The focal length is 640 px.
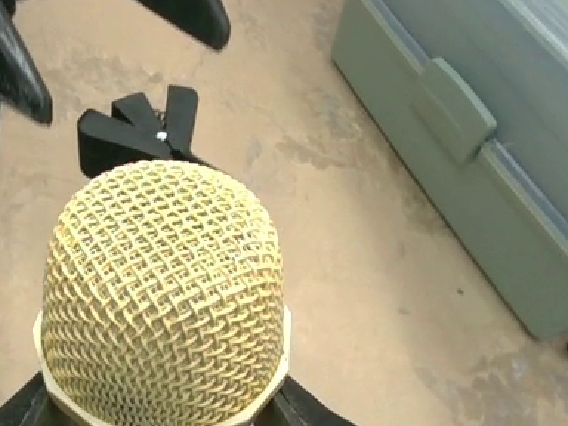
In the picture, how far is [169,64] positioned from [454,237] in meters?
0.358

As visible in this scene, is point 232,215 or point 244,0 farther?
point 244,0

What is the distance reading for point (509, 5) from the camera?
568 mm

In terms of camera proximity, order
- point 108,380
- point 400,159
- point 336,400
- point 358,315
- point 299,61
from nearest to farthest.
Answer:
point 108,380 → point 336,400 → point 358,315 → point 400,159 → point 299,61

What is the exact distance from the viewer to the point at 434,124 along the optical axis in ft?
2.093

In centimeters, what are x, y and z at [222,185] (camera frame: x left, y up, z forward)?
(1.1, 0.5, 11.2)

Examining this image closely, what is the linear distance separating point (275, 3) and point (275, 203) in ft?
1.061

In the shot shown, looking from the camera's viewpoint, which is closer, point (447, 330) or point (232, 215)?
point (232, 215)

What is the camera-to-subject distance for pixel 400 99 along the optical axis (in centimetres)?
68.5

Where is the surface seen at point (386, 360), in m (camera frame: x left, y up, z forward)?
(-0.086, -0.127, 0.574)

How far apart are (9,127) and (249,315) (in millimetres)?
582

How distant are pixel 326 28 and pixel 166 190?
0.766 metres

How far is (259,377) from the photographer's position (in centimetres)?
11.1

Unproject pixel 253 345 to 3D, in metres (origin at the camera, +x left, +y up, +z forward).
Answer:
(0.005, -0.022, 0.105)

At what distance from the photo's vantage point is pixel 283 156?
0.684 meters

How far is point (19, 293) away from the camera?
51.2 cm

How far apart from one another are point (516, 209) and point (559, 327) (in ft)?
0.361

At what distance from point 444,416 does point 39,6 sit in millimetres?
612

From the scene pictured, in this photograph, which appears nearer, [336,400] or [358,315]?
[336,400]

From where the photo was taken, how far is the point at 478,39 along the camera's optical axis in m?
0.597

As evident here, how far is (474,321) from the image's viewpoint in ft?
2.048

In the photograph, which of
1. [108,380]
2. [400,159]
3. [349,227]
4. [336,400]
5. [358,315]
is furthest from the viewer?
[400,159]

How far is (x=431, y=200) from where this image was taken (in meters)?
0.701
